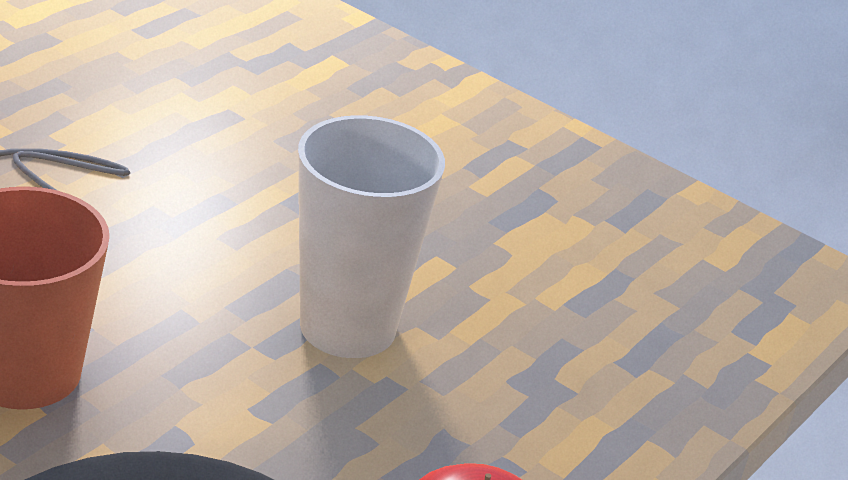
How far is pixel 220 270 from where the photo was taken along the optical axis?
903 mm

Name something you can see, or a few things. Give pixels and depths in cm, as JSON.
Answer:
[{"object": "cup", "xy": [361, 228], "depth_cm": 79.9}]

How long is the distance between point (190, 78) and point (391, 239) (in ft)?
1.00

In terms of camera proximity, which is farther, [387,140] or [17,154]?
[17,154]

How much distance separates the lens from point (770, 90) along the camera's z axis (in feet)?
8.60

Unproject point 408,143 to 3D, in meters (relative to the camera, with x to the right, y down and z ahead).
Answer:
(-0.008, -0.049, 0.843)

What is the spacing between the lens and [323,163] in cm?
84.3

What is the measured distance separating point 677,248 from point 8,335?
0.41 metres

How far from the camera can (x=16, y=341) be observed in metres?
0.76

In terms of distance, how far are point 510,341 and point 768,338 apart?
14.8 cm

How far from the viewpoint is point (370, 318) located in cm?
84.1

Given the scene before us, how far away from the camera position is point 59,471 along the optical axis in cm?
73.3

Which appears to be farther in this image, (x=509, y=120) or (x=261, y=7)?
(x=261, y=7)

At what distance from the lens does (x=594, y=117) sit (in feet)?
8.13

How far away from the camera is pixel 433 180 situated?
80.4 centimetres

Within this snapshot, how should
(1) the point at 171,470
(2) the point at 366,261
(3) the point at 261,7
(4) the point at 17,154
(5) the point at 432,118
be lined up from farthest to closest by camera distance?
(3) the point at 261,7 → (5) the point at 432,118 → (4) the point at 17,154 → (2) the point at 366,261 → (1) the point at 171,470

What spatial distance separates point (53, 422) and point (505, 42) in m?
1.91

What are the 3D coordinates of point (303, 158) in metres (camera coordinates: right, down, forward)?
(-0.058, -0.039, 0.804)
